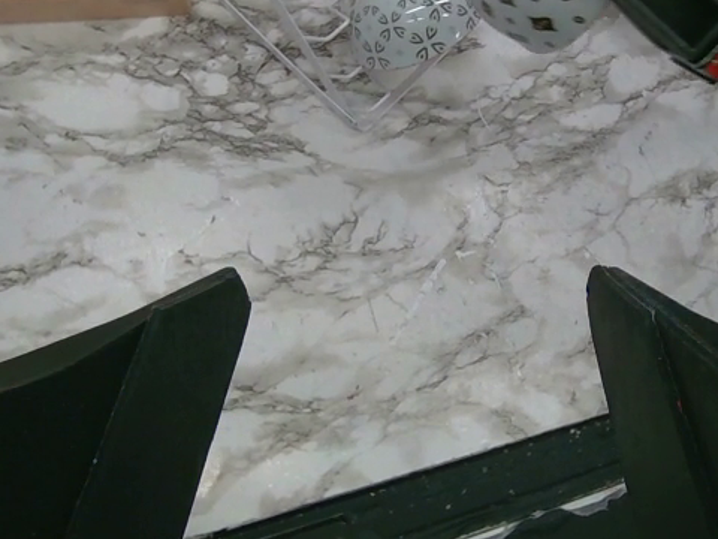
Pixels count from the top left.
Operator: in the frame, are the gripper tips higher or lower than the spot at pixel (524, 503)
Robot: In the frame, the gripper tips appear higher than the spot at pixel (524, 503).
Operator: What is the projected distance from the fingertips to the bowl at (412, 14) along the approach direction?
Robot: The bowl at (412, 14): 29.7 cm.
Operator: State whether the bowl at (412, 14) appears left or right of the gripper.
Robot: From what I can see, left.
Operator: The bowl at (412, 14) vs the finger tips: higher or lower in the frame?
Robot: The bowl at (412, 14) is higher in the frame.
